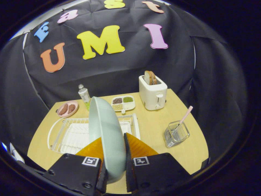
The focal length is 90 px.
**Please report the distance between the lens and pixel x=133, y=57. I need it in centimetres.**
64.3 centimetres

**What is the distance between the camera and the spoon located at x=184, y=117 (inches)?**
12.0 inches

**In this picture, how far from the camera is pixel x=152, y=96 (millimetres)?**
472 millimetres

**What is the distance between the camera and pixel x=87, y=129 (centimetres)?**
40.4 centimetres

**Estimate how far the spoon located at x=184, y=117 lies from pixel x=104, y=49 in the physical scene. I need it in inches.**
28.3 inches

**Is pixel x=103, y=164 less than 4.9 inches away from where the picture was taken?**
yes

